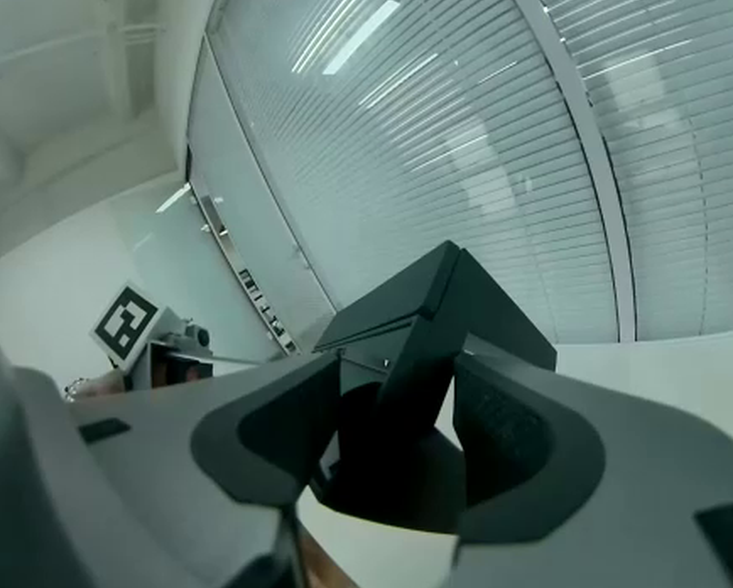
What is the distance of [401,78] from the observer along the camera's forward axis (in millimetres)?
410

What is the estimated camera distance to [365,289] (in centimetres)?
95.8

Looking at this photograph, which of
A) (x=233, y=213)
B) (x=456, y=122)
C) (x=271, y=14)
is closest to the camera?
(x=456, y=122)

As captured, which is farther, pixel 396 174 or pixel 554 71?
pixel 396 174

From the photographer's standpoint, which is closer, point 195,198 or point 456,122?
point 456,122

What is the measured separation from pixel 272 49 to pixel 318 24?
24.4 cm

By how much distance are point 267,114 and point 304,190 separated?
0.323 metres

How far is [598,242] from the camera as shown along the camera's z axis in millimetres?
352

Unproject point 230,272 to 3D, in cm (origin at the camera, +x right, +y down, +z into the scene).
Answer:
(-153.3, -19.1, 277.6)

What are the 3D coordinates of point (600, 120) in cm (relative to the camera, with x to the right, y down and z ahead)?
(35.5, -24.9, 23.0)

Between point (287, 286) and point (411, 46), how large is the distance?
1344mm

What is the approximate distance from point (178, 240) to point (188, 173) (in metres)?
0.725

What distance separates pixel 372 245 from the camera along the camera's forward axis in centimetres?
79.3

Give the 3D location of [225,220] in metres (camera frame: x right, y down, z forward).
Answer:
(-1.074, -0.508, 1.779)

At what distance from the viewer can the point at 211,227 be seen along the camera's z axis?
259.3 centimetres

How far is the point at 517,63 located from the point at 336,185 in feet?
1.924

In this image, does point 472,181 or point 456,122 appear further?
point 472,181

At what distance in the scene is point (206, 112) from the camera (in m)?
1.131

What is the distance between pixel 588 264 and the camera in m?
0.389

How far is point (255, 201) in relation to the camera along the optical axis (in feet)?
3.947

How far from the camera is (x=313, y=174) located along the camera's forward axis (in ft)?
2.577

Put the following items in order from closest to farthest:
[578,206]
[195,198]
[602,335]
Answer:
1. [578,206]
2. [602,335]
3. [195,198]

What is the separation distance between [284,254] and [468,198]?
101.4 centimetres
